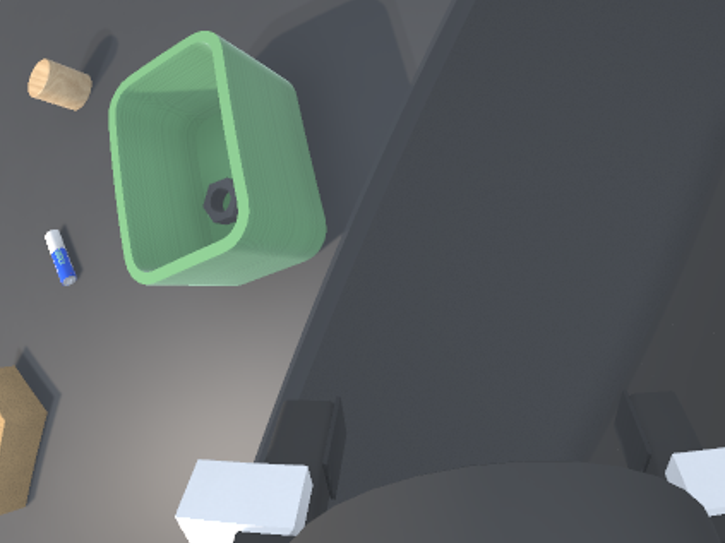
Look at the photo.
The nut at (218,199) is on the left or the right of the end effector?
left
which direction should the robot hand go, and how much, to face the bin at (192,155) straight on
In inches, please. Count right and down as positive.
[-6.9, -0.1]
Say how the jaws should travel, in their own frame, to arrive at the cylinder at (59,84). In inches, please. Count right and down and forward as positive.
[-12.6, -2.5, +11.5]
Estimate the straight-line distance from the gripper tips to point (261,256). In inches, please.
7.3
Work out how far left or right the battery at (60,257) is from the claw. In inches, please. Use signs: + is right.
-12.6
